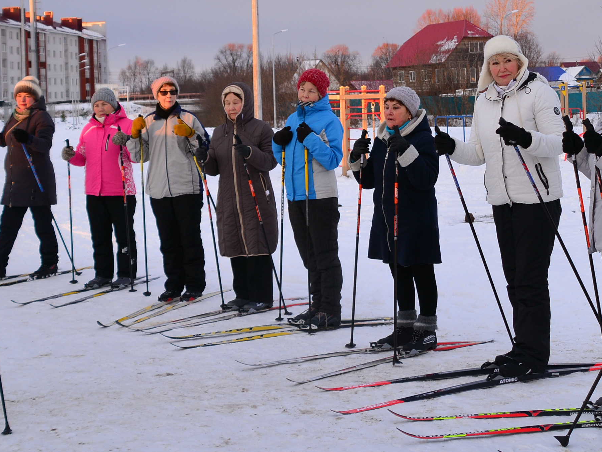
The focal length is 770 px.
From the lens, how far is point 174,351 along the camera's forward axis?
483 centimetres

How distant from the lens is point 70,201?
26.1 feet

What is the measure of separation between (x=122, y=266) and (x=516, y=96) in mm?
4138

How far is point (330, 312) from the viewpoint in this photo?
5.48 meters

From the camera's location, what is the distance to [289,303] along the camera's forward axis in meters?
6.30

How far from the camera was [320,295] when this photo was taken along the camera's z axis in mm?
5558

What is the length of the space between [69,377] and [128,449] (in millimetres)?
1299

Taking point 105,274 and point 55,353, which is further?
point 105,274

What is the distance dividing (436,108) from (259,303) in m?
27.0

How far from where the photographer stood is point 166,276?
6877 mm

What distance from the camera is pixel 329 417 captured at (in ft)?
11.6

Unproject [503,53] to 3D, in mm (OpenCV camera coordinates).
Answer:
(1057, -901, 4127)

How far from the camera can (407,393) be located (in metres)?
3.91

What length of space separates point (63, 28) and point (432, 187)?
240ft

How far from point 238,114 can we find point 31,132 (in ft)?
7.78

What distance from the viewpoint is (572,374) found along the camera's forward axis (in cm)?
426

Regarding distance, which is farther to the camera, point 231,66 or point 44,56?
point 44,56

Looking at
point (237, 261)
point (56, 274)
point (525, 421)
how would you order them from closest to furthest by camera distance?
point (525, 421) → point (237, 261) → point (56, 274)

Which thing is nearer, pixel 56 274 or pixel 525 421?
pixel 525 421

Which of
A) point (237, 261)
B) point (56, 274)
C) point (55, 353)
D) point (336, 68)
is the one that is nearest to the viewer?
point (55, 353)

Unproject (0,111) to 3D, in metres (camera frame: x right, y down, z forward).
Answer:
(-17.89, -6.83, 45.05)

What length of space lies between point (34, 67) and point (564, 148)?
1589cm

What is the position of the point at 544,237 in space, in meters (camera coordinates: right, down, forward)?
(1.27, 0.06, 4.09)
